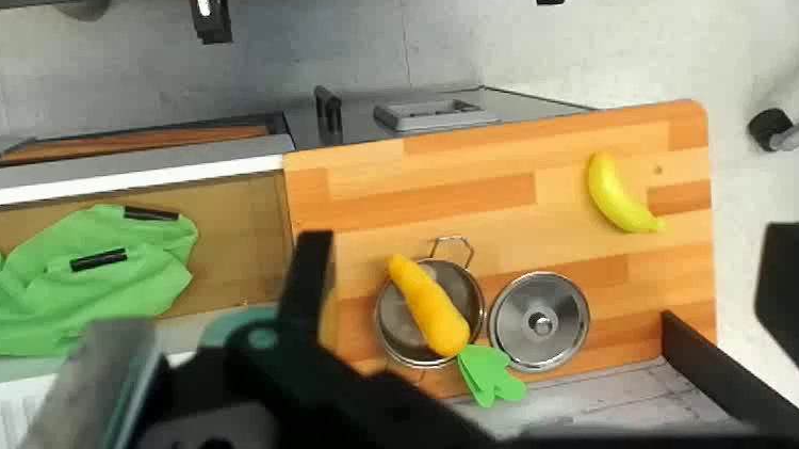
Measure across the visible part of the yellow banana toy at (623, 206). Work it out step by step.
True size ≈ 8.1 cm
Endpoints: (589, 162), (643, 232)
Apparent size = √((643 − 589)² + (232 − 162)²) = 88 px
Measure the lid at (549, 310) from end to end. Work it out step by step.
True size ≈ 8.9 cm
Endpoints: (505, 351), (576, 287)
Apparent size = √((576 − 505)² + (351 − 287)²) = 96 px
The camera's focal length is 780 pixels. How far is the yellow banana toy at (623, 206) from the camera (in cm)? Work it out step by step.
Depth = focal length × true size ÷ apparent size = 780 × 8.1 ÷ 88 = 71.8 cm
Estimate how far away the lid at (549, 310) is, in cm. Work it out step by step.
Depth = focal length × true size ÷ apparent size = 780 × 8.9 ÷ 96 = 72.3 cm
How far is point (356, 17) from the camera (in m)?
1.242
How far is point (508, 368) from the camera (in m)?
0.729
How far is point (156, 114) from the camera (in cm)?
120.2
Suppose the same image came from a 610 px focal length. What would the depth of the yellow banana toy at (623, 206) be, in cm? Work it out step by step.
Depth = focal length × true size ÷ apparent size = 610 × 8.1 ÷ 88 = 56.1 cm
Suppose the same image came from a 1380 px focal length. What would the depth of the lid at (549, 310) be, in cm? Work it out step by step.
Depth = focal length × true size ÷ apparent size = 1380 × 8.9 ÷ 96 = 127.9 cm
